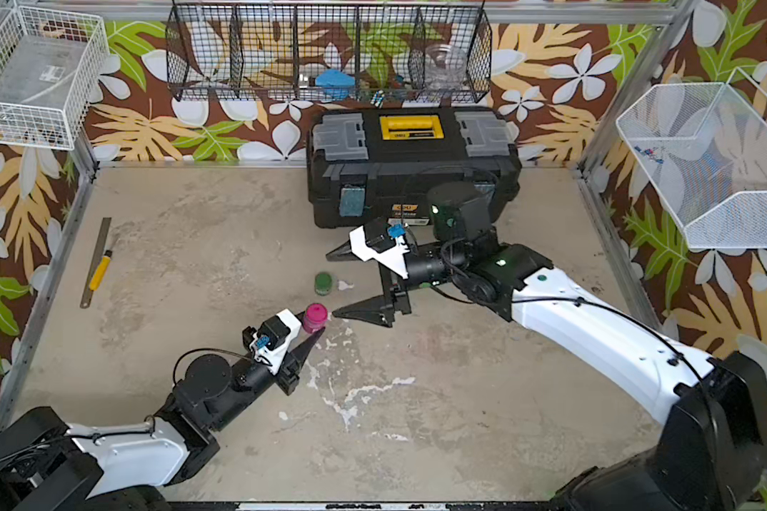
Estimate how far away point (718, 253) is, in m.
0.868
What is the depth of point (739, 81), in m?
0.819
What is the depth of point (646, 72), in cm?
105.1
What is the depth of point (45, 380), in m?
0.915
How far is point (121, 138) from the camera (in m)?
1.220
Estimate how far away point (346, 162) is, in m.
0.992
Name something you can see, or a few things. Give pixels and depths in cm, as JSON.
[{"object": "black wire basket", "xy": [299, 43], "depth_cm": 99.1}, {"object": "yellow handled metal file", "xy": [103, 258], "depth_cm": 105.6}, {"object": "blue object in basket", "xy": [338, 84], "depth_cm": 95.9}]
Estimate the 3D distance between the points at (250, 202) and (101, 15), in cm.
47.0
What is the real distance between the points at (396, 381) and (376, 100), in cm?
50.2
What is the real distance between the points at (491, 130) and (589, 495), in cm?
67.0
